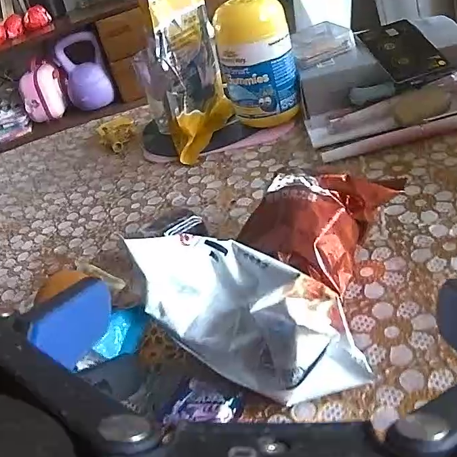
Query: How far is the red-brown packet near (314, 228) from where the picture was taken? Give it in cm.
Result: 23.1
Query: I'm curious how wide the silver bag near (246, 307) is. Give it in cm.
Result: 5.5
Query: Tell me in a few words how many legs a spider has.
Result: Eight legs
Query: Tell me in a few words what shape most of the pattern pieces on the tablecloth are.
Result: Rounded, pebble-like shapes
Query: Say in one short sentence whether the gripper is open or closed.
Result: The gripper is open.
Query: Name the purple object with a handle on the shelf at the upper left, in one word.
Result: Kettlebell
